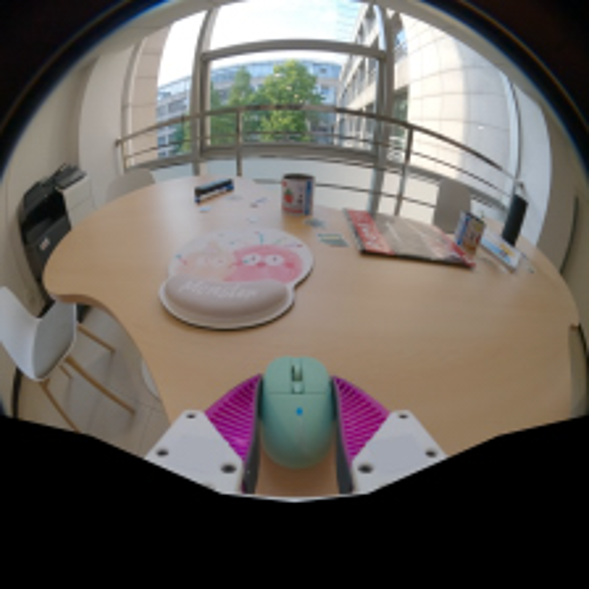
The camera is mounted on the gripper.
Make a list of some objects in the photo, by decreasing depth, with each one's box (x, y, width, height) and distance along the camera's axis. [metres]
1. white chair: [431, 179, 40, 55], 1.168 m
2. white chair: [105, 168, 50, 34], 1.019 m
3. small box: [195, 179, 39, 23], 0.577 m
4. mug: [281, 174, 35, 42], 0.450 m
5. magazine: [344, 210, 132, 58], 0.428 m
6. mug: [455, 210, 31, 45], 0.416 m
7. pink mouse pad: [160, 229, 153, 100], 0.303 m

